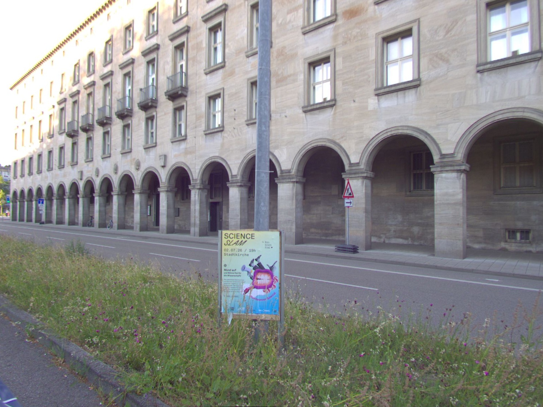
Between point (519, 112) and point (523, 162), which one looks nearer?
point (519, 112)

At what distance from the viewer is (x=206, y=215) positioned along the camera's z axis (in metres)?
21.9

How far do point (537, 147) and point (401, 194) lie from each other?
17.8ft

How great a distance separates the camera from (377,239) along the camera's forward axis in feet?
58.5

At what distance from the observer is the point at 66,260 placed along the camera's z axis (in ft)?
27.8

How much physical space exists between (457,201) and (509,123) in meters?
4.82

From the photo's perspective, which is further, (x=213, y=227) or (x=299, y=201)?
(x=213, y=227)

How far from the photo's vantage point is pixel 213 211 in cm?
2608

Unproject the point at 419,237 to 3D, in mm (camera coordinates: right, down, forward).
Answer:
(7030, 1602, 16615)

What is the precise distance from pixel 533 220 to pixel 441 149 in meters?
4.96

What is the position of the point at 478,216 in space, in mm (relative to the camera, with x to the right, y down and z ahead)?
(8893, 547, 15222)

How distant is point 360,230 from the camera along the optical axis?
1479 centimetres

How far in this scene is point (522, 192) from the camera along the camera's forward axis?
14.3 meters

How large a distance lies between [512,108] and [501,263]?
4988 millimetres

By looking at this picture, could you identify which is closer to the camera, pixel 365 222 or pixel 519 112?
pixel 519 112

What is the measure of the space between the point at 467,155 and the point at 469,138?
746 millimetres

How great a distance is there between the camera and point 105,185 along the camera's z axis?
30.8 m

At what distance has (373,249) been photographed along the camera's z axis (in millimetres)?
15444

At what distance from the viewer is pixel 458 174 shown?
12575 millimetres

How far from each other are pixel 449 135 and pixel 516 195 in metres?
4.34

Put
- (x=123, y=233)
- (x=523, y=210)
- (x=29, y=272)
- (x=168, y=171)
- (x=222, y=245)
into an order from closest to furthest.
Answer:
1. (x=29, y=272)
2. (x=523, y=210)
3. (x=222, y=245)
4. (x=168, y=171)
5. (x=123, y=233)

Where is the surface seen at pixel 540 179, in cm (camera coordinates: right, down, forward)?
(1050, -91, 1395)

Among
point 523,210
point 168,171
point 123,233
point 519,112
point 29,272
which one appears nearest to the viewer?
point 29,272
